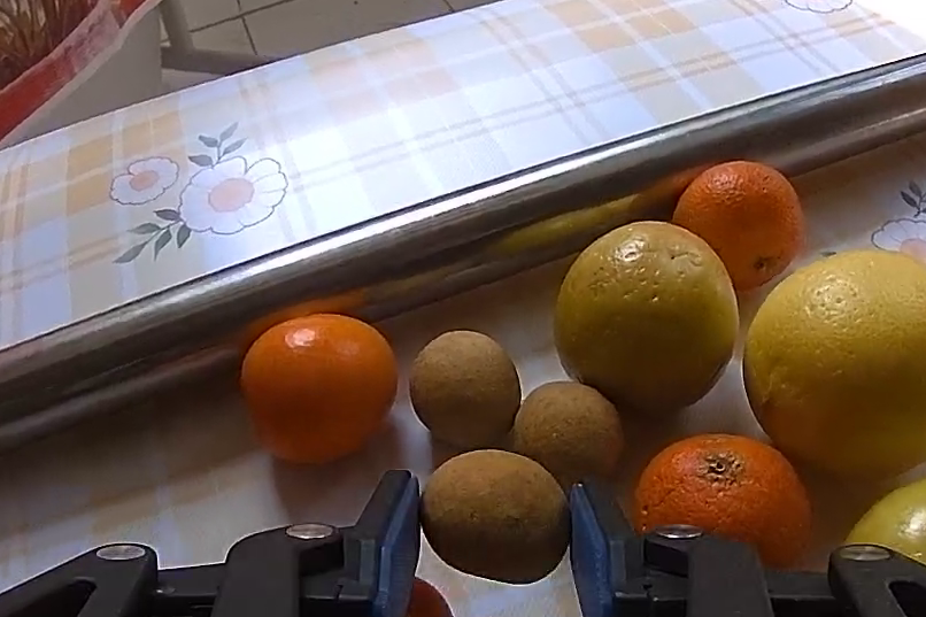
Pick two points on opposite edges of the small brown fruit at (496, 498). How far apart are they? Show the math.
True size ≈ 2.3 cm
Opposite edges: (490, 579), (501, 450)
Size in pixels = √((501 − 490)² + (579 − 450)²) = 129 px
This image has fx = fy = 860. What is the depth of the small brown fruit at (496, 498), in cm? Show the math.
Depth = focal length × true size ÷ size in pixels = 860 × 2.3 ÷ 129 = 15.3 cm
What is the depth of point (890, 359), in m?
0.172
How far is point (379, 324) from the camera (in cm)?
24.1
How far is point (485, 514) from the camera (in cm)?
14.4
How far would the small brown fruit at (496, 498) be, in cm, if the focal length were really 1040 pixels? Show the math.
Depth = focal length × true size ÷ size in pixels = 1040 × 2.3 ÷ 129 = 18.5 cm
